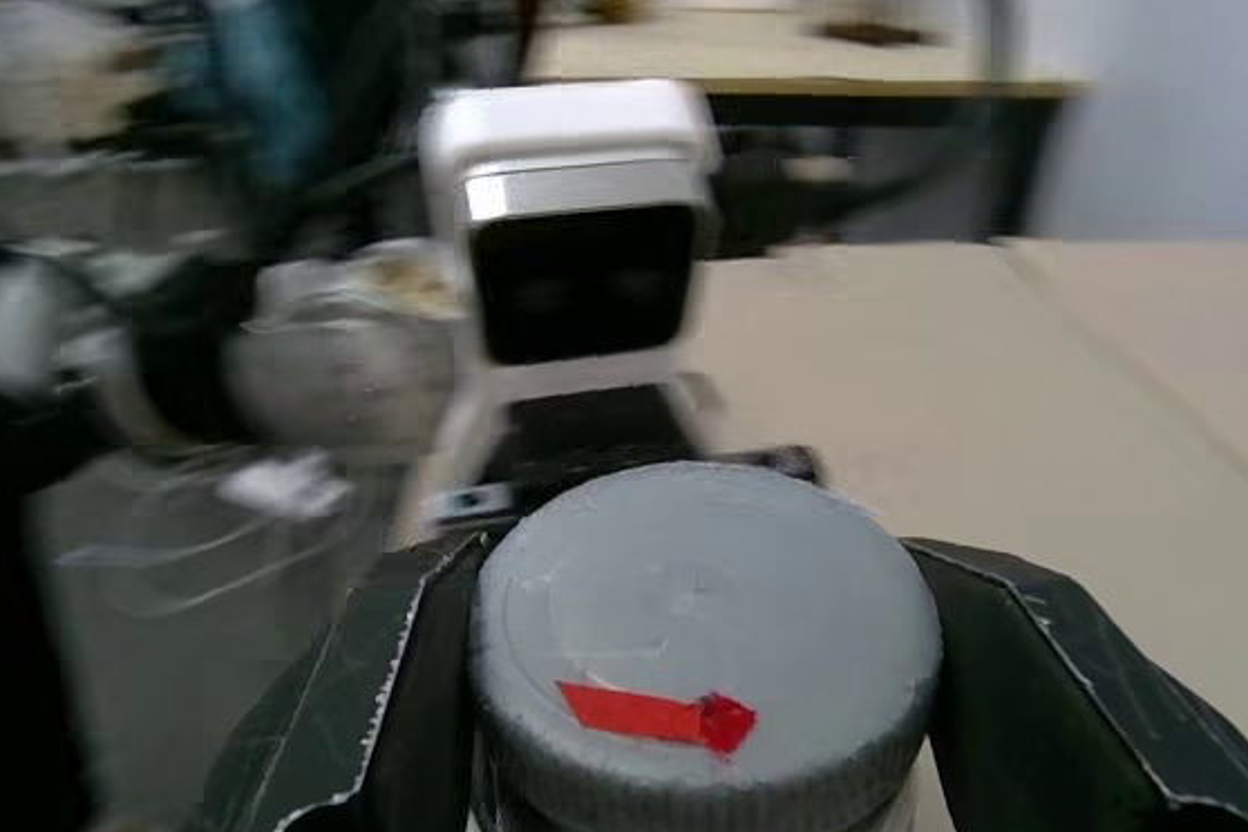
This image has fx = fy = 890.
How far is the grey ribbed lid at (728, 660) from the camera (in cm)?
8.0
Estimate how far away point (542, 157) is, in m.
0.138
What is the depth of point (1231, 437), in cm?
40.7
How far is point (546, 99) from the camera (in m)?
0.143
